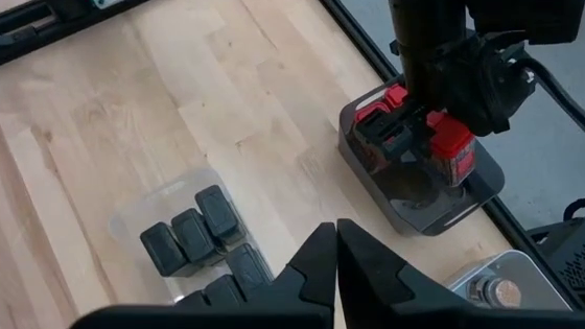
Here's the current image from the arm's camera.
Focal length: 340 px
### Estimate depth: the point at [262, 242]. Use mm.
461 millimetres.

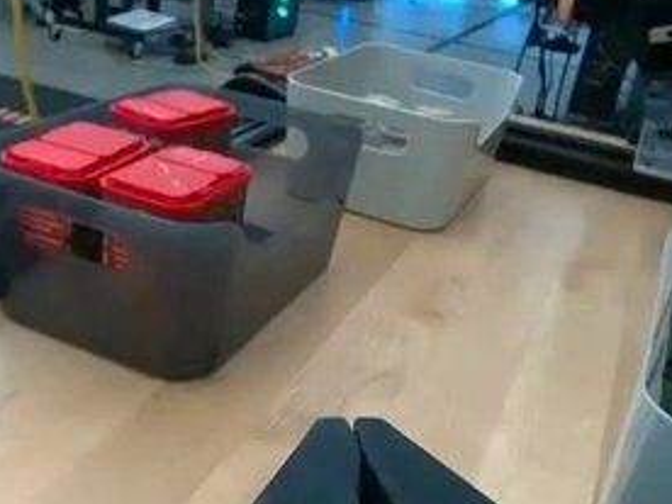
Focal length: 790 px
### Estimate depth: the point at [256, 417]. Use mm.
330 millimetres.

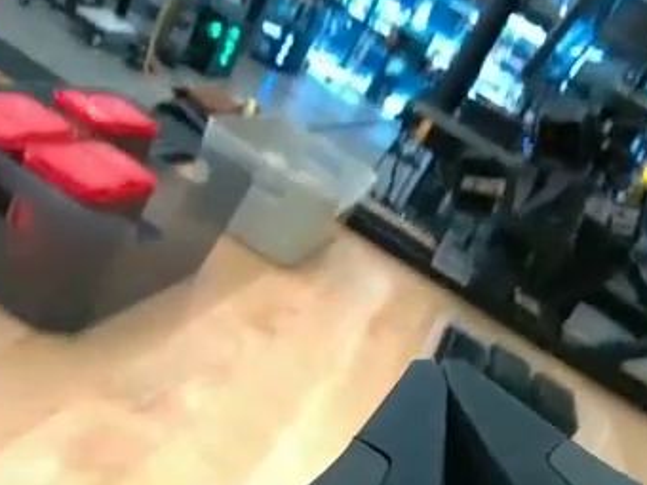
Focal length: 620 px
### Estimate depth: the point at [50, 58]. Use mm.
3441 millimetres.

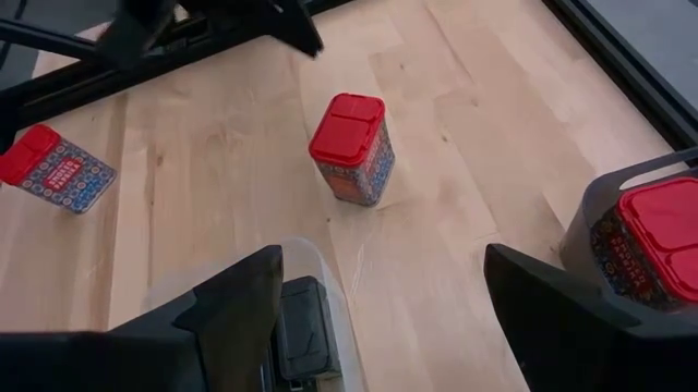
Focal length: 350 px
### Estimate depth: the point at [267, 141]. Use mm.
397 millimetres.

